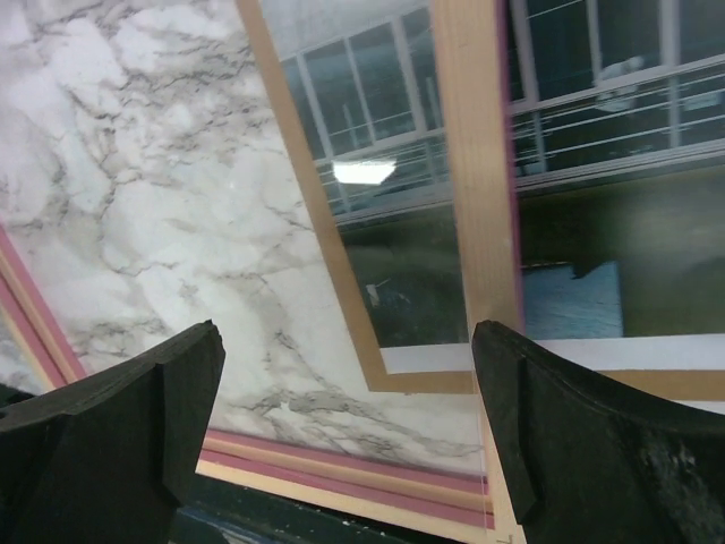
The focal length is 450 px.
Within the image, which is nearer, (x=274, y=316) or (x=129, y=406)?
(x=129, y=406)

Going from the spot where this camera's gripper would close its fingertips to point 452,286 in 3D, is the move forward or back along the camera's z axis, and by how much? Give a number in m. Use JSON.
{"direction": "forward", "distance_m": 0.026}

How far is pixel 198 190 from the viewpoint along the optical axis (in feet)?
0.68

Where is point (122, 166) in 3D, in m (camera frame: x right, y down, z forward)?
(-0.120, -0.054, 0.218)

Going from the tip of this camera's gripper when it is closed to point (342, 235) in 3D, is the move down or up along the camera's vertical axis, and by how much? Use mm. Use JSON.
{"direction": "up", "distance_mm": 36}

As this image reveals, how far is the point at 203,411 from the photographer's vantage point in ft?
0.43

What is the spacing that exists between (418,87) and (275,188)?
0.249 feet

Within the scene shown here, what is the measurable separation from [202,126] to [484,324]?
14.3cm

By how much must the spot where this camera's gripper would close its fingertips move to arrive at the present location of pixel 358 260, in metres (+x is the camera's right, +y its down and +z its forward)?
(0.003, -0.026, 0.037)

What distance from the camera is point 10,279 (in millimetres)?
295

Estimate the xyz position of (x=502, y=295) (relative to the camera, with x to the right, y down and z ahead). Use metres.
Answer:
(0.041, 0.006, 0.135)

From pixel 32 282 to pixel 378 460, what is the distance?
26.0 centimetres

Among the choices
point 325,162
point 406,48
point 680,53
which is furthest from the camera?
point 325,162

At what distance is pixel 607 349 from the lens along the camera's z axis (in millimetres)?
168

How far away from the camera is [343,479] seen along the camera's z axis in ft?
0.84

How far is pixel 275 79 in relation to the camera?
164 millimetres

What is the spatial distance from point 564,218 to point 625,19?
58 mm

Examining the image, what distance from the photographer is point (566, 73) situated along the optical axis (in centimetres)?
12.9

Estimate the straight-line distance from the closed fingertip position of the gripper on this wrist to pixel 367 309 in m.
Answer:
0.05

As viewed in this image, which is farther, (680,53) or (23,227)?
(23,227)

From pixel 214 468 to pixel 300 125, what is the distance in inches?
9.09

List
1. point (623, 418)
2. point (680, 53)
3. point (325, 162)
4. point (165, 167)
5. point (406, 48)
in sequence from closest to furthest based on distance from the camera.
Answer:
point (623, 418) < point (680, 53) < point (406, 48) < point (325, 162) < point (165, 167)

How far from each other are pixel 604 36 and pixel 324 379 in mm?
188

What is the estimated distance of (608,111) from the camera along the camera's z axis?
0.426 feet

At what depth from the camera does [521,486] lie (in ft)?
0.35

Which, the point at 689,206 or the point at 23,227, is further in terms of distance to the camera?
the point at 23,227

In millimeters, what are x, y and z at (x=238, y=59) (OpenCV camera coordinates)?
(-49, -83, 170)
